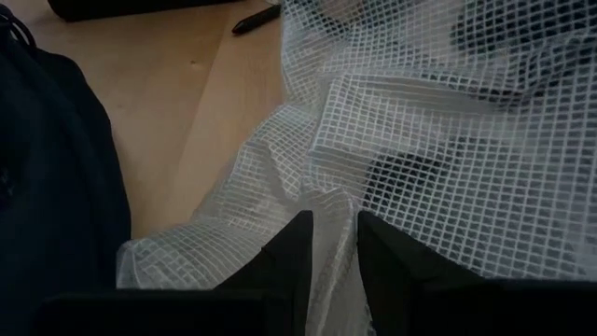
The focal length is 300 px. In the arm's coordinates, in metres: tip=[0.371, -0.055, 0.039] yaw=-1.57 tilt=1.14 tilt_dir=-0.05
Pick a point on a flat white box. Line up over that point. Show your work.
Flat white box: at (409, 118)
Going straight down, the gripper lands at: (321, 246)
Error right in the image: about 0.047 m
Error up in the image: about 0.069 m
Image right, in the arm's axes = (cos(yaw), sin(yaw)) = (cos(-1.57), sin(-1.57)) = (0.001, -1.000)
Image up, in the arm's axes = (-sin(yaw), cos(yaw)) = (1.000, 0.001)
Move = error right * image right + error up * image up = 0.047 * (0.001, -1.000) + 0.069 * (1.000, 0.001) = (0.069, -0.047) m
Goal = tip + move = (0.371, -0.055) + (0.069, -0.047) = (0.440, -0.102) m
Length of the move = sqrt(0.069^2 + (-0.047)^2) = 0.083 m
Lined up already (within 0.02 m)? 0.083 >= 0.02, so no
